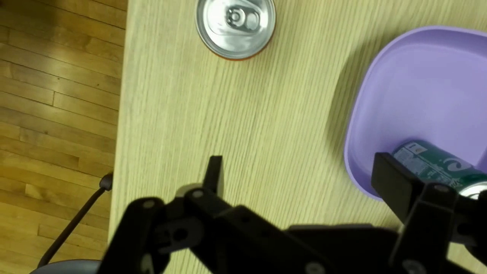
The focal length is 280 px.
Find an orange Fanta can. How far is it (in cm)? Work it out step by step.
Position in the image: (236, 28)
Edge pixels: (197, 30), (273, 30)
Apparent size = 273 − 197 = 76 px
Physical size ≈ 5.3 cm
Distance from the camera = focal length × physical size / apparent size = 280 × 5.3 / 76 = 19.5 cm
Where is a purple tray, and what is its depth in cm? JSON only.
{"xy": [437, 91], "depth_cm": 29.8}
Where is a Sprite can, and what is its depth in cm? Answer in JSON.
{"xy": [437, 161], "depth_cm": 25.2}
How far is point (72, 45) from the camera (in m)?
0.998
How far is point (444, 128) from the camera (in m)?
0.309
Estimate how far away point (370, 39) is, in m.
0.287
